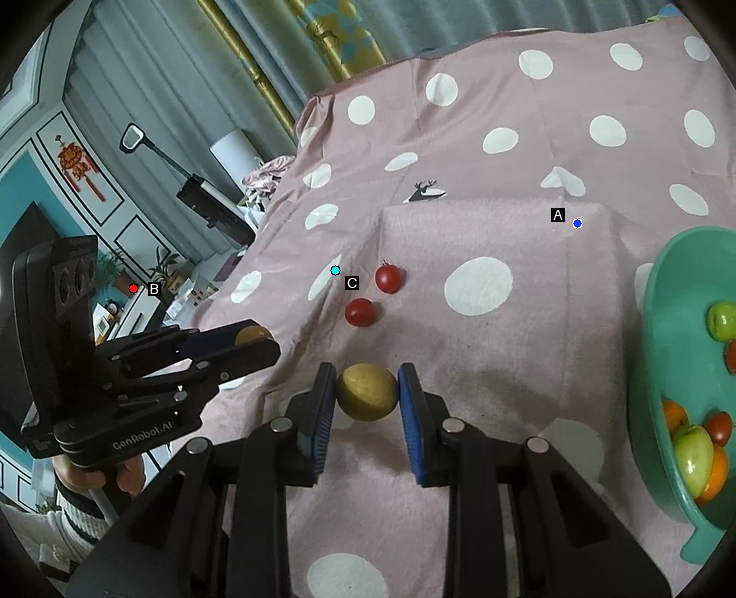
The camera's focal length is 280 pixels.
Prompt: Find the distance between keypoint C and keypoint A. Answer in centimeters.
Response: Roughly 26.9 centimeters.

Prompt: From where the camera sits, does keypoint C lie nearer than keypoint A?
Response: No.

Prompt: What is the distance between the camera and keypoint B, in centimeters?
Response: Roughly 161.4 centimeters.

